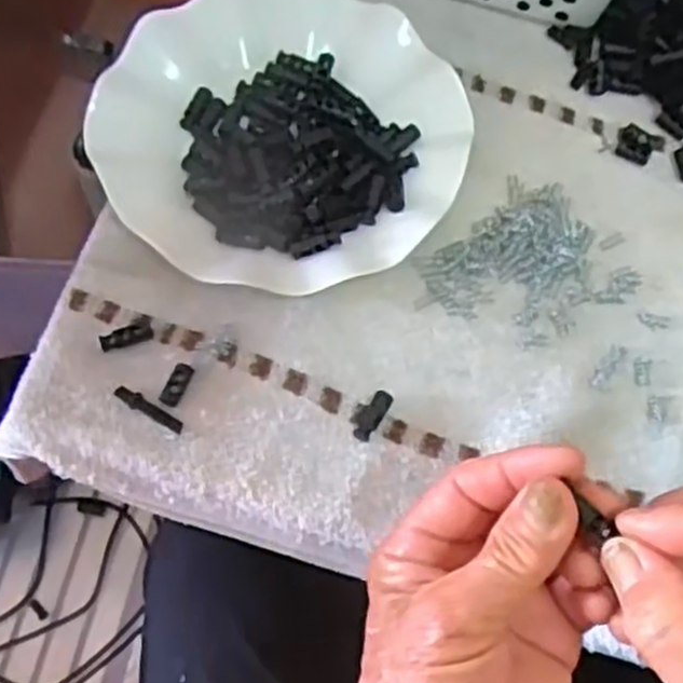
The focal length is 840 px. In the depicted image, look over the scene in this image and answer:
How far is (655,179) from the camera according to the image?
45.2 cm

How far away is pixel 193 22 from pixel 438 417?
0.249 metres

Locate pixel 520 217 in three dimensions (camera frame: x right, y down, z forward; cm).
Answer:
(9.1, -6.3, 43.0)

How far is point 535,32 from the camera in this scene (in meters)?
0.482

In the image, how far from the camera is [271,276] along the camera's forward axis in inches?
15.75

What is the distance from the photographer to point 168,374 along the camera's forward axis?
39.3 centimetres

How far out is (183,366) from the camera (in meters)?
0.389

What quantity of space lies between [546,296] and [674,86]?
14.2 cm

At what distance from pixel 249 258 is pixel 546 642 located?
214 millimetres

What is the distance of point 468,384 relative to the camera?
40.5 cm

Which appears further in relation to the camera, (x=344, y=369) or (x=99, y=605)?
(x=99, y=605)

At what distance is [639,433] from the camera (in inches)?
15.70

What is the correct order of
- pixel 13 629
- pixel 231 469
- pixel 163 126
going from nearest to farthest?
pixel 231 469, pixel 163 126, pixel 13 629

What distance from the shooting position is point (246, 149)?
0.412 m

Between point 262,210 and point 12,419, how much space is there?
151 millimetres

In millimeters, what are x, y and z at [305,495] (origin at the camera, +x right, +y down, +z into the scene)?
(-16, 69, 376)

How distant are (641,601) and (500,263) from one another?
20.8cm

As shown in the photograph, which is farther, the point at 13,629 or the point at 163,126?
the point at 13,629

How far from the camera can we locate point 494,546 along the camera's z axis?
276 millimetres

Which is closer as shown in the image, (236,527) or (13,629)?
(236,527)

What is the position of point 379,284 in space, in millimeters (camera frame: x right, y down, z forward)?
(19, -28, 418)

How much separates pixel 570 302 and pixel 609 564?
0.180 m

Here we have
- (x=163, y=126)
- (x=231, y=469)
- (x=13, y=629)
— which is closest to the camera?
(x=231, y=469)
